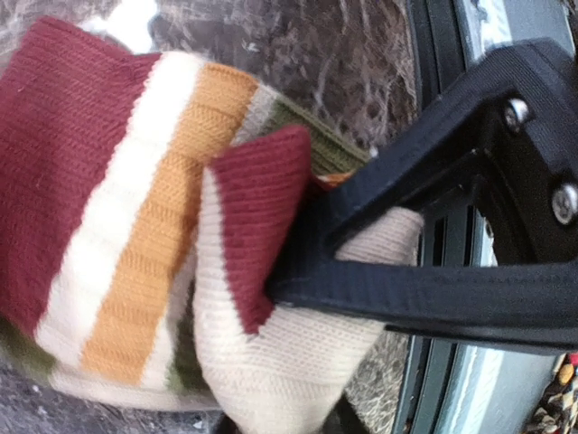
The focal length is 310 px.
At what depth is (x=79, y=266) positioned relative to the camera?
0.210 feet

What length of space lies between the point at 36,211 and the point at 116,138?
1.09 inches

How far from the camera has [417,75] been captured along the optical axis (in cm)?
11.8

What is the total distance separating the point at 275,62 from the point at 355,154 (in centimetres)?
4.1

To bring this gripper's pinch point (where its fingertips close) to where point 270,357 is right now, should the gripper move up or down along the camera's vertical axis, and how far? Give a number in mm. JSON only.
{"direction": "up", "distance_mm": 28}

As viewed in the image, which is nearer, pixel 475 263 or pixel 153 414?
pixel 153 414

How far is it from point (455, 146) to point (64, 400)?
0.12 m

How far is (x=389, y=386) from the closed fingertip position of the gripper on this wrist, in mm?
67

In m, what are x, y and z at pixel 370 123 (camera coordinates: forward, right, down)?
(0.108, 0.033, -0.035)

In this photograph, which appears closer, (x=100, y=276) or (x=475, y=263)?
(x=100, y=276)

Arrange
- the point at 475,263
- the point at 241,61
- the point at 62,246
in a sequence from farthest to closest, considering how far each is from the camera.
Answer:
the point at 475,263 > the point at 241,61 > the point at 62,246

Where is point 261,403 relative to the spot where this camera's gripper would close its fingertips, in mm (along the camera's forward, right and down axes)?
(-40, -6, -18)

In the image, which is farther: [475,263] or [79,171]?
[475,263]

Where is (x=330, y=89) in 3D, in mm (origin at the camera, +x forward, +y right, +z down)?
(99, 17, -44)

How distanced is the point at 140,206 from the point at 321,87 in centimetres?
6.9

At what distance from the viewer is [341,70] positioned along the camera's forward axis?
0.330 ft

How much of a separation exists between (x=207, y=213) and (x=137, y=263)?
0.074ft

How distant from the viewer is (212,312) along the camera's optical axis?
0.194ft

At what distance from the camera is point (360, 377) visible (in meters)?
0.12

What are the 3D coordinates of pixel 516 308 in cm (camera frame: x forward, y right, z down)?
(3.2, 3.1, 1.2)

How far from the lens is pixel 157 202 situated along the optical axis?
2.81 inches

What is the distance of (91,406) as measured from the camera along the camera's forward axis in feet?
0.23

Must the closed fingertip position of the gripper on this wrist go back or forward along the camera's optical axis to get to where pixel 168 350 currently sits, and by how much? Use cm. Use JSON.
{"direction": "back", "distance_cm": 1.7}

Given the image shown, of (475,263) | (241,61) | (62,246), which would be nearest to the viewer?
(62,246)

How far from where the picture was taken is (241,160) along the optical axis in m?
0.06

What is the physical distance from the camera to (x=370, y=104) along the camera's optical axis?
0.11 metres

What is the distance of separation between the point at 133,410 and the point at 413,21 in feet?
0.63
